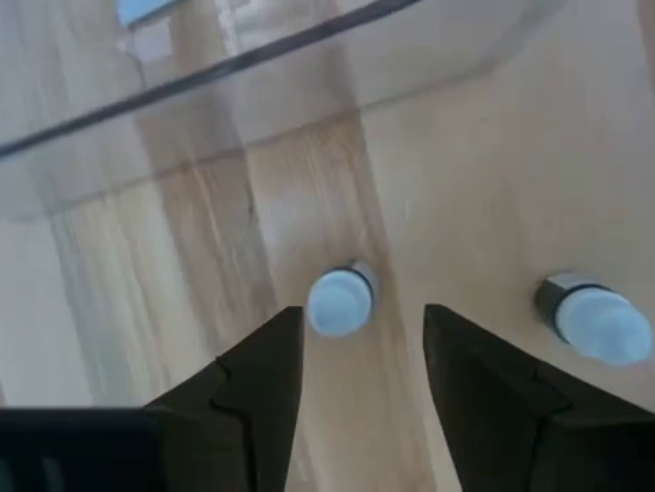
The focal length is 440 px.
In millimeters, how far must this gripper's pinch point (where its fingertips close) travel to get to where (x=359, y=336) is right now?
49

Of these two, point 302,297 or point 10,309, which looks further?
point 10,309

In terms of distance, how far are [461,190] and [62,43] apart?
0.162m

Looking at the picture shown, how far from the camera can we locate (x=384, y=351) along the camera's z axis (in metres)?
0.155

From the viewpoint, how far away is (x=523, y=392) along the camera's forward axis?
0.209 feet

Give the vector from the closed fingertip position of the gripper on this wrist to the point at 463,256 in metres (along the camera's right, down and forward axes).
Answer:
(0.035, -0.017, 0.039)

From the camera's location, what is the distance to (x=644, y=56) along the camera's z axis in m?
0.137

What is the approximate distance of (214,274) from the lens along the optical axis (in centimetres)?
16.6

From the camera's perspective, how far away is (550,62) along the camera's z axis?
13.9 cm

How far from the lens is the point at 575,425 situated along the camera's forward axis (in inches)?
2.09

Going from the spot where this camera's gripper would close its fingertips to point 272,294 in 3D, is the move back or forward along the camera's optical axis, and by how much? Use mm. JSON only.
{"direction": "forward", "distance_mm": 52}

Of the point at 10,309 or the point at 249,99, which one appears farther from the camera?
the point at 10,309

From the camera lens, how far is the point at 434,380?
97mm

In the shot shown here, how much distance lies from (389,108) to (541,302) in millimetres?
81

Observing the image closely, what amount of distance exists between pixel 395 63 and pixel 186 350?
5.09 inches

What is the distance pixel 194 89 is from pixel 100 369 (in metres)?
0.117

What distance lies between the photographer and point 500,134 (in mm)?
144

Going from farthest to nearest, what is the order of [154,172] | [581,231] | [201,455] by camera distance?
[154,172], [581,231], [201,455]

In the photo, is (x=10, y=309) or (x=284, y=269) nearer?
(x=284, y=269)

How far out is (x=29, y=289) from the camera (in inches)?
7.18

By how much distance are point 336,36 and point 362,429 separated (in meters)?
0.138

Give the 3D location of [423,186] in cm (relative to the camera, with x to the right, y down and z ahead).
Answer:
(3.2, -2.0, 14.9)

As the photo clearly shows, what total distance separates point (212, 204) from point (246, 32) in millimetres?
63

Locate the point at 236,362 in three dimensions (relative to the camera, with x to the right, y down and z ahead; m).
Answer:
(-0.015, 0.020, 0.074)

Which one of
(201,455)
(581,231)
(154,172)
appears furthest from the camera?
(154,172)

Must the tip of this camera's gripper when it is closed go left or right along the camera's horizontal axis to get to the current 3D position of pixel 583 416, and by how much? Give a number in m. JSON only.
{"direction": "right", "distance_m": 0.024}

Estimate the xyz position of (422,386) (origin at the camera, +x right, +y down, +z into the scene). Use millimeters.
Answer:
(33, 49, 153)
